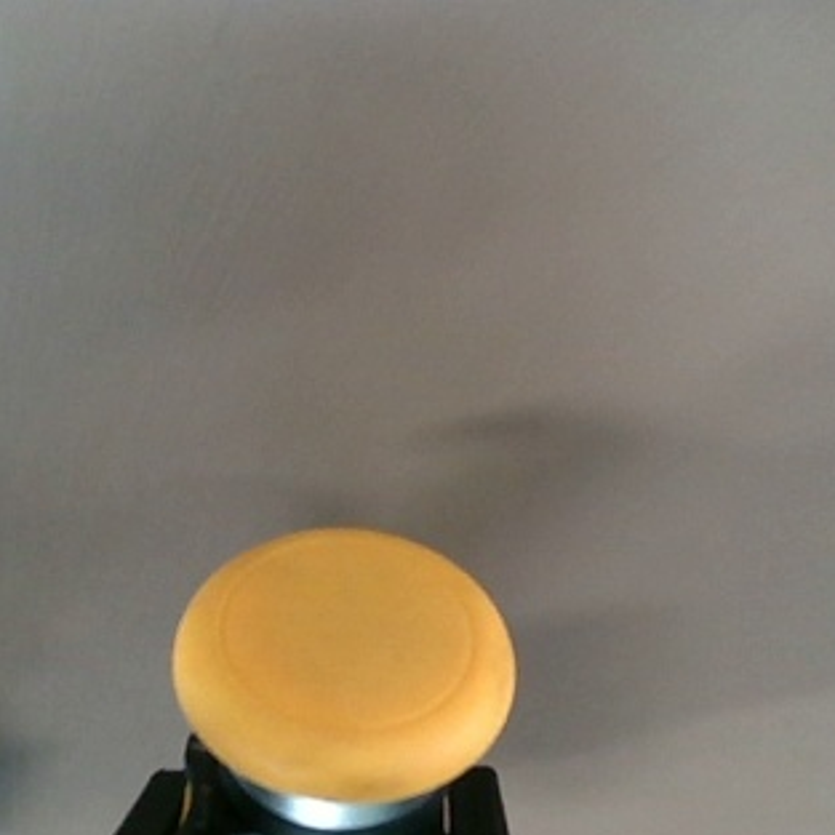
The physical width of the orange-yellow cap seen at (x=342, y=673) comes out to 4.0 centimeters.
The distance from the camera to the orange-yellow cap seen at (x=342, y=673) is 11.8 centimeters.
